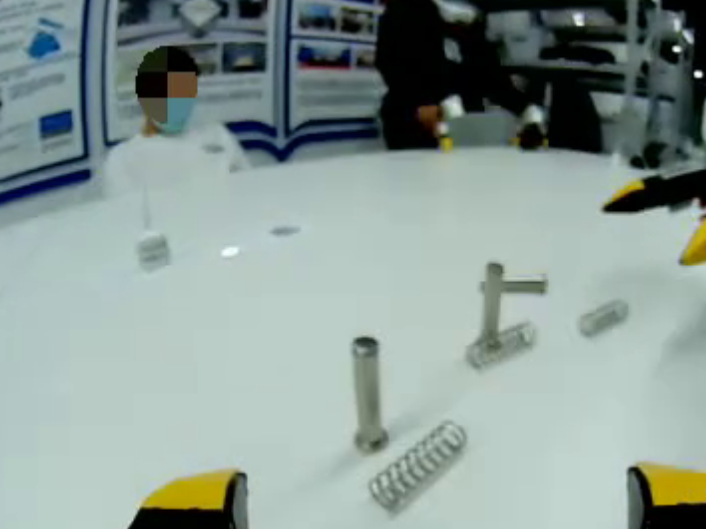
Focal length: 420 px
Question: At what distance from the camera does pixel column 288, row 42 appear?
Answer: Approximately 7.0 feet.

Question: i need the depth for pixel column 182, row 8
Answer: I'd estimate 5.7 feet.

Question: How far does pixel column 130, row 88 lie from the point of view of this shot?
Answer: Roughly 5.7 feet.

